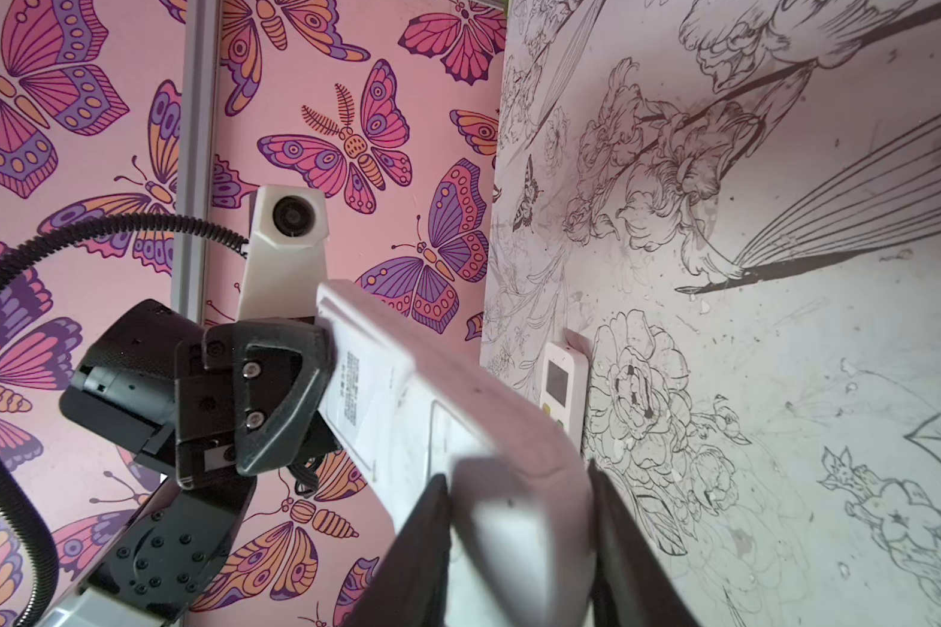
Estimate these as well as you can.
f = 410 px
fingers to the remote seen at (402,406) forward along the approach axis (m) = 0.024
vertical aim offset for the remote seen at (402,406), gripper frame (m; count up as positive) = 0.003
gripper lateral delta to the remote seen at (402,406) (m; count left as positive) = 0.031
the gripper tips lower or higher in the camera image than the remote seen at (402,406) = lower
